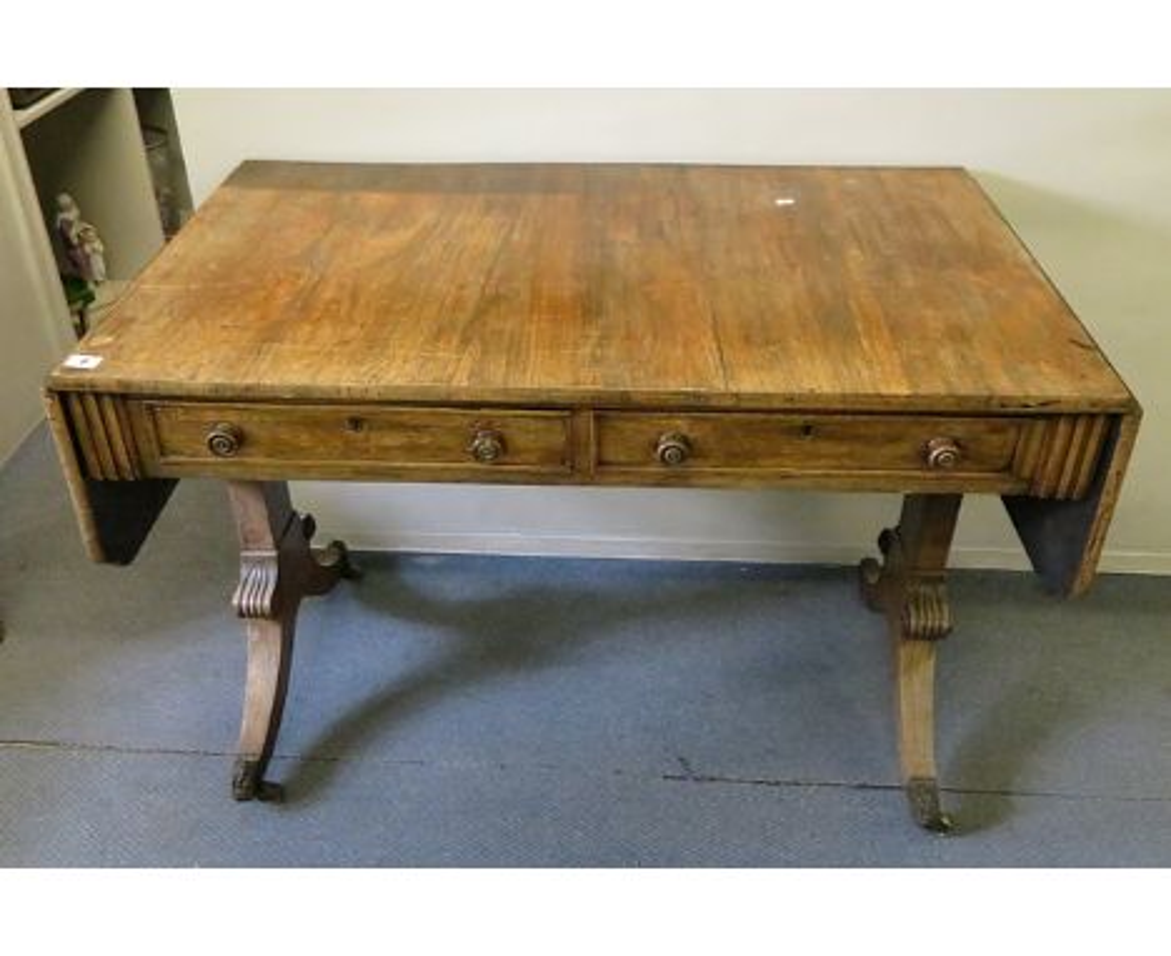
[request] which one closer to camera, the ceramic figurine at (78, 241) or the sofa table at (601, 374)?
(a) the ceramic figurine (b) the sofa table
[reply] (b) the sofa table
[request] Estimate the distance that separates the sofa table at (601, 374) and pixel (769, 476).
(a) 5 centimeters (b) 20 centimeters (c) 10 centimeters
[reply] (b) 20 centimeters
[request] Length of the straight line joining the drawer at (811, 444) and pixel (331, 98)?
(a) 78 centimeters (b) 117 centimeters
[reply] (a) 78 centimeters
[request] The drawer at (811, 444) is how far from the camera?
(a) 80 centimeters (b) 313 centimeters (c) 40 centimeters (d) 158 centimeters
[reply] (d) 158 centimeters
[request] Please tell me whether pixel (331, 98) or pixel (769, 476) is farther from the camera.
(a) pixel (769, 476) (b) pixel (331, 98)
[reply] (b) pixel (331, 98)
[request] the depth at pixel (13, 724)?
(a) 206 centimeters (b) 434 centimeters
[reply] (a) 206 centimeters
[request] Could you estimate how far pixel (396, 116) is from the camera?
(a) 49 centimeters (b) 398 centimeters (c) 197 centimeters (d) 98 centimeters
[reply] (c) 197 centimeters
[request] Taking depth into account, what's the distance between the ceramic figurine at (78, 241) and pixel (13, 724)?
(a) 281 centimeters (b) 110 centimeters (c) 176 centimeters
[reply] (b) 110 centimeters
